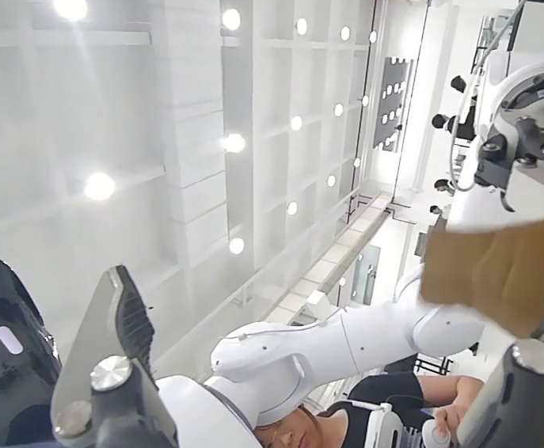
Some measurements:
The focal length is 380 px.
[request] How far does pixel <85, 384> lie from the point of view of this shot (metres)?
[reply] Pixel <85, 384> is at a depth of 0.086 m.
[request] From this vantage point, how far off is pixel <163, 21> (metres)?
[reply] Looking through the camera, pixel <163, 21> is about 4.204 m away.
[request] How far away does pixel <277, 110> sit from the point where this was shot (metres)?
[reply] Pixel <277, 110> has a depth from the camera of 5.459 m.
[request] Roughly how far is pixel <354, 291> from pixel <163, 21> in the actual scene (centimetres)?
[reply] The distance separating pixel <354, 291> and pixel <163, 21> is roughly 483.4 cm.
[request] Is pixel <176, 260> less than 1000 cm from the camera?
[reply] yes
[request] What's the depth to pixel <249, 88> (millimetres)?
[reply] Pixel <249, 88> appears at a camera distance of 4915 mm.
